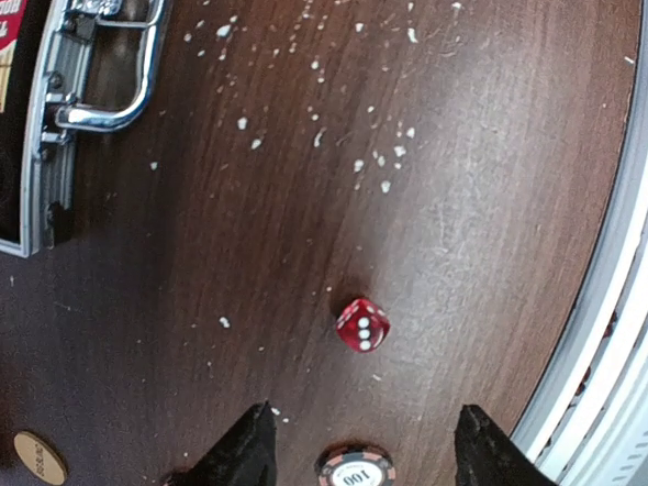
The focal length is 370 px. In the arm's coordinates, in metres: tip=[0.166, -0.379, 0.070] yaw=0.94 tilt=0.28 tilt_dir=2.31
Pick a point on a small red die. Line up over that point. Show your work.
Small red die: pixel (362, 323)
Spot straight below the gripper: (358, 352)
Gap right in the picture ≈ 0.003 m
Gap up in the picture ≈ 0.012 m
Picture right, in the arm's axes = (cos(yaw), sin(yaw)) = (cos(0.94), sin(0.94)) = (0.590, 0.808)
Picture up, in the arm's axes = (-sin(yaw), cos(yaw)) = (-0.808, 0.590)
Move = gap right × picture right + gap up × picture up = 0.003 × (0.590, 0.808) + 0.012 × (-0.808, 0.590) = (-0.008, 0.010) m
Goal = tip + move = (0.166, -0.379) + (-0.008, 0.010) = (0.158, -0.369) m
Length of the move = √((-0.008)² + 0.010²) = 0.013 m
Already lined up (within 0.02 m)? 0.013 < 0.02, so yes
